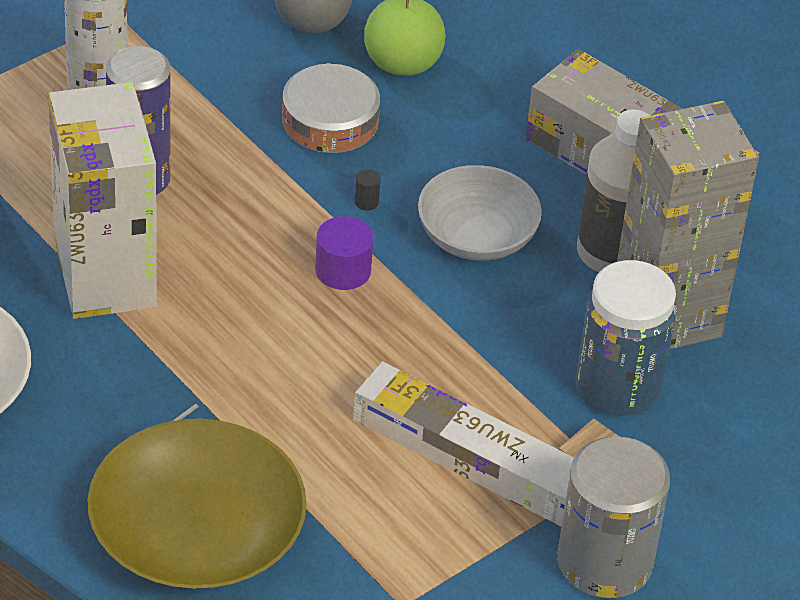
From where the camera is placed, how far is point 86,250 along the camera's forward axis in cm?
230.8

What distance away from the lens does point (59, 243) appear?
7.831 feet

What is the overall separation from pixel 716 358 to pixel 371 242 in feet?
0.982

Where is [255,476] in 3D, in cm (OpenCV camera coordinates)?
(-11.2, 13.7, 224.6)

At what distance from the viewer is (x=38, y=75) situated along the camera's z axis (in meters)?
2.560

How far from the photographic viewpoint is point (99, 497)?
2207 millimetres

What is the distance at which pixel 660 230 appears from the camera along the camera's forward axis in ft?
7.458

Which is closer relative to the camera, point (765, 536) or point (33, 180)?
point (765, 536)

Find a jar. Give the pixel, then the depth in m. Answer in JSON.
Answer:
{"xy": [626, 338], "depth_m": 2.252}

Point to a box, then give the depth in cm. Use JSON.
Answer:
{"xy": [465, 440], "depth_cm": 225.1}

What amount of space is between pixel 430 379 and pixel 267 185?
25.7cm

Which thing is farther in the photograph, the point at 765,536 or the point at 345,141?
the point at 345,141

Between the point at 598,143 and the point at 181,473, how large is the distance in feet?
1.466

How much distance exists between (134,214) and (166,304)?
0.115 meters

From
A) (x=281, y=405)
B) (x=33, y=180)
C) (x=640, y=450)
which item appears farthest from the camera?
(x=33, y=180)

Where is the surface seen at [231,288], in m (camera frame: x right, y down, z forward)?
(-0.140, -0.010, 2.396)

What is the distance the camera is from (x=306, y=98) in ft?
8.234

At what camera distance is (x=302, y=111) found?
249.8cm

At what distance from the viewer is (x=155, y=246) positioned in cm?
232.4
